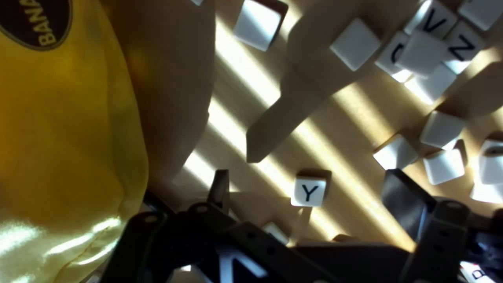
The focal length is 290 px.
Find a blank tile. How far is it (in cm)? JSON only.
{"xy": [357, 43], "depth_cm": 14.2}
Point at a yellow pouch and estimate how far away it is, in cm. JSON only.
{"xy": [74, 173], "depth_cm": 12.5}
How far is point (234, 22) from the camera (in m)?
0.143
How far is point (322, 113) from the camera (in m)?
0.159
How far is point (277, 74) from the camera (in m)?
0.152
